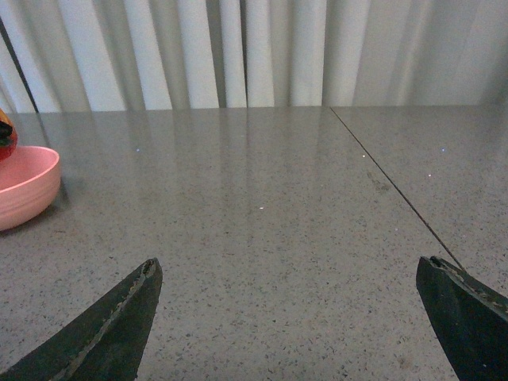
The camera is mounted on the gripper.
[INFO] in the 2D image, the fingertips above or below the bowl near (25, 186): below
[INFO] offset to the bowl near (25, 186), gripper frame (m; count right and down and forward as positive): [-0.223, 0.070, 0.179]
